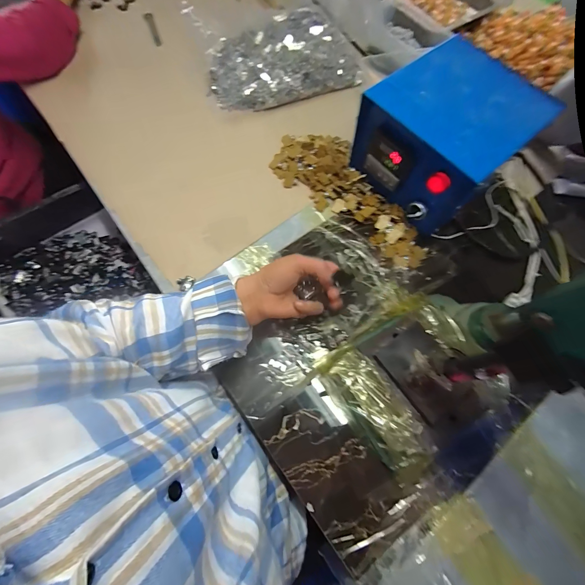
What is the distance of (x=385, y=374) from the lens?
1.146ft

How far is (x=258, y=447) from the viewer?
39.2 centimetres

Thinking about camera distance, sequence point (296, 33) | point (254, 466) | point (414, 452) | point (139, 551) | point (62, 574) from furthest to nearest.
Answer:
1. point (296, 33)
2. point (414, 452)
3. point (254, 466)
4. point (139, 551)
5. point (62, 574)

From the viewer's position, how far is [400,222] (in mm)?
455

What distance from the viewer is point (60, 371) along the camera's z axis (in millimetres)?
201

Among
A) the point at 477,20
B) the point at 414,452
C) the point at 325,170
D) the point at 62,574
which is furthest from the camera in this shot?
the point at 477,20

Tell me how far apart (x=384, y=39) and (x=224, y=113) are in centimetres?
38.2

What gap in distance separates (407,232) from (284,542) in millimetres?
469

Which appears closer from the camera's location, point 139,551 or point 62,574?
point 62,574

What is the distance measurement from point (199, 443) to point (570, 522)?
432 millimetres

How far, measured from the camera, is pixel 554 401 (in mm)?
391

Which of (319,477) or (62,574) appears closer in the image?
(62,574)

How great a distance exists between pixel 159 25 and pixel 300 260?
66.9 centimetres

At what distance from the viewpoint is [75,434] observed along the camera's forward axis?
17.5cm

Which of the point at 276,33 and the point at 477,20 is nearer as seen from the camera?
the point at 276,33

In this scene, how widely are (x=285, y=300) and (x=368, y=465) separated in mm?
227

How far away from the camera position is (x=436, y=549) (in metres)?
0.319

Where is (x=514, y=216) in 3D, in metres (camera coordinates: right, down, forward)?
(0.381, -0.130, 0.487)

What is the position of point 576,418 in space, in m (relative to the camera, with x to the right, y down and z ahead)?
(0.385, 0.171, 0.385)

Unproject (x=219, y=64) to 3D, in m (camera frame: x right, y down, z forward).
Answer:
(-0.144, -0.447, 0.556)

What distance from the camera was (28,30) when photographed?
492 millimetres

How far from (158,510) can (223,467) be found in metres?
0.081

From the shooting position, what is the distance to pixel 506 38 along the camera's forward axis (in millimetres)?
596
